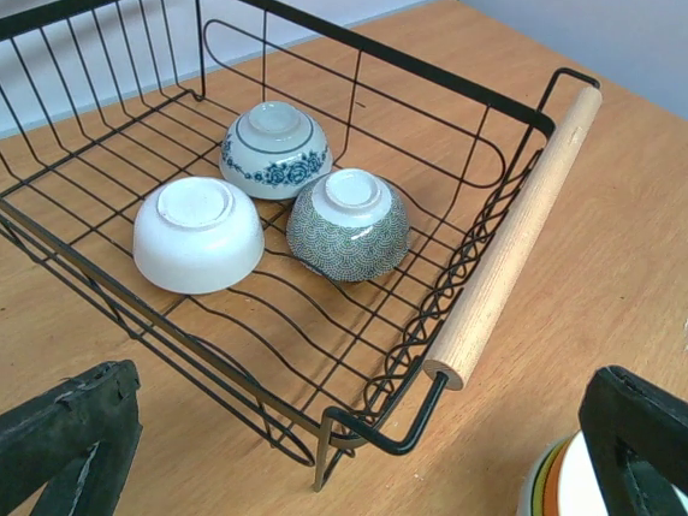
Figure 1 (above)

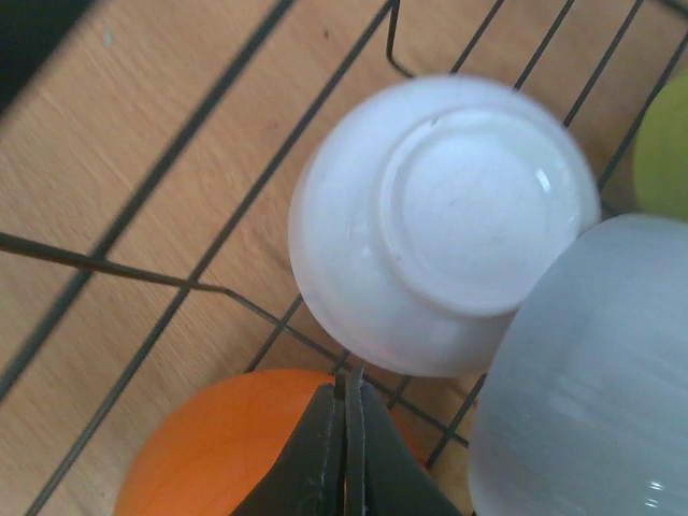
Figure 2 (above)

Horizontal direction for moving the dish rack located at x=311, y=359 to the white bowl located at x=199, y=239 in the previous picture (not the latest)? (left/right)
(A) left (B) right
A

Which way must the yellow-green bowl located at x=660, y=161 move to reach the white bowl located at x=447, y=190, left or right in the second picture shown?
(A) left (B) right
A

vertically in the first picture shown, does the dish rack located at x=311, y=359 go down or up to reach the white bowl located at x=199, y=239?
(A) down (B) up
B

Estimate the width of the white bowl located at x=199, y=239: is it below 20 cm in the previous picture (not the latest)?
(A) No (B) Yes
B

